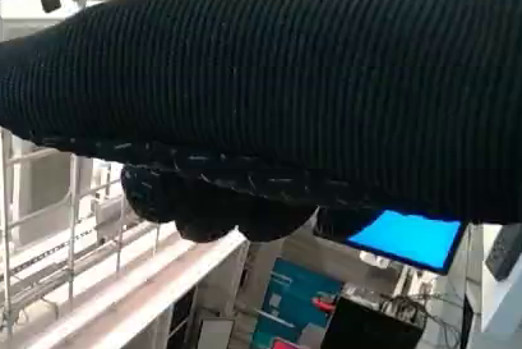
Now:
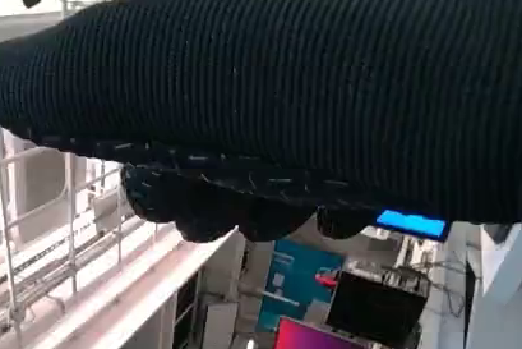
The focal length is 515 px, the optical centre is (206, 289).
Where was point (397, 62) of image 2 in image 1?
on the gripper
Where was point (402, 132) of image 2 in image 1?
on the gripper
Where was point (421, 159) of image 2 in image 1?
on the gripper
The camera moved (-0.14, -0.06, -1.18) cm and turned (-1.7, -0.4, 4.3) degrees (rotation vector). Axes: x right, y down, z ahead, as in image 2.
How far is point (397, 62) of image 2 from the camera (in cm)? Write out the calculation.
In image 1: it moves with the camera, so can't triangulate
Depth ≈ 5.5 cm
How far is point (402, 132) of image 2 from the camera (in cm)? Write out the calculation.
In image 1: it moves with the camera, so can't triangulate
Depth ≈ 5.7 cm
